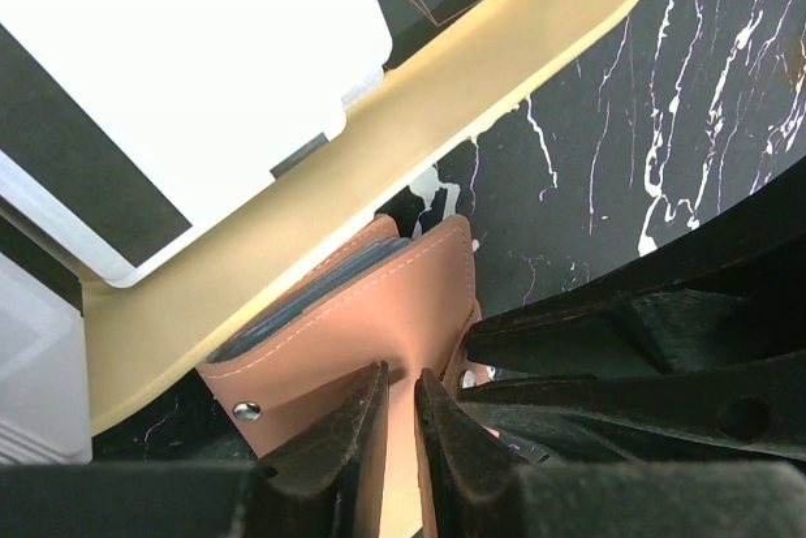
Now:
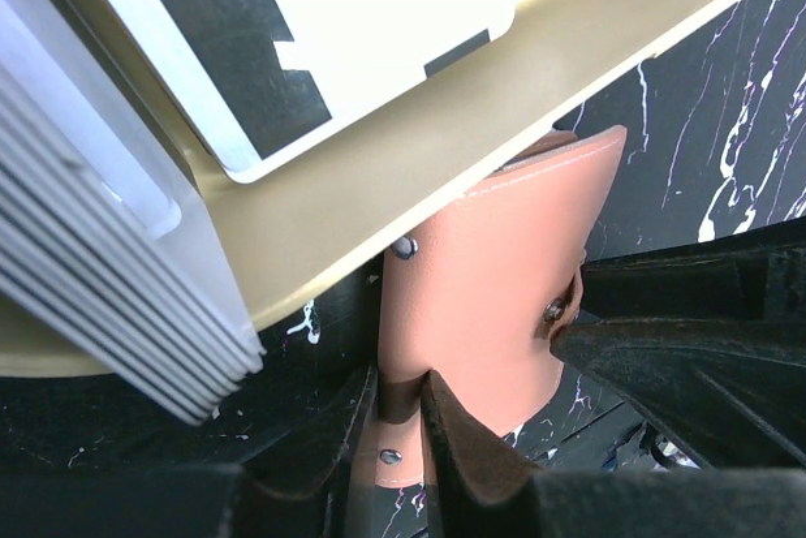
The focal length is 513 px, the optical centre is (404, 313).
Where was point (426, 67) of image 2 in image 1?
[272, 171]
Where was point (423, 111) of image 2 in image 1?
[274, 208]
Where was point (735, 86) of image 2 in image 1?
[640, 116]
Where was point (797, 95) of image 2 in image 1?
[713, 113]
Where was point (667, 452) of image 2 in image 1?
hidden
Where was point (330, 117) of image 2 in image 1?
[190, 226]
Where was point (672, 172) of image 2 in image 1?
[592, 201]
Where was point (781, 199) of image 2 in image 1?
[725, 206]
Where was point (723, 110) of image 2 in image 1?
[633, 138]
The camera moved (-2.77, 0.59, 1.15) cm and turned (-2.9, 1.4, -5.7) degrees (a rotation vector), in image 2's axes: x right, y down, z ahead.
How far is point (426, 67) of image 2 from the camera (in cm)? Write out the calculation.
Same point in image 1: (272, 171)
Lens distortion: small
Corrected for the turn = (272, 171) rotated by (2.9, -1.4, 5.7) degrees = (273, 128)
Parallax in x = 273 − 426 = -153 px
Pixels from centre = 273 − 404 = -131 px
Depth = (focal length × move right − pixels from centre × move ahead) ÷ parallax = (513 × (-2.77) − (-131) × 1.15) ÷ (-153) = (-1421.01 − (-150.65)) ÷ (-153) = -1270.36 ÷ (-153) = 8.3 cm
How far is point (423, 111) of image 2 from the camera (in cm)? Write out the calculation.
Same point in image 1: (274, 208)
Lens distortion: small
Corrected for the turn = (274, 208) rotated by (2.9, -1.4, 5.7) degrees = (272, 167)
Parallax in x = 272 − 423 = -151 px
Pixels from centre = 272 − 404 = -132 px
Depth = (focal length × move right − pixels from centre × move ahead) ÷ parallax = (513 × (-2.77) − (-132) × 1.15) ÷ (-151) = (-1421.01 − (-151.8)) ÷ (-151) = -1269.21 ÷ (-151) = 8.4 cm
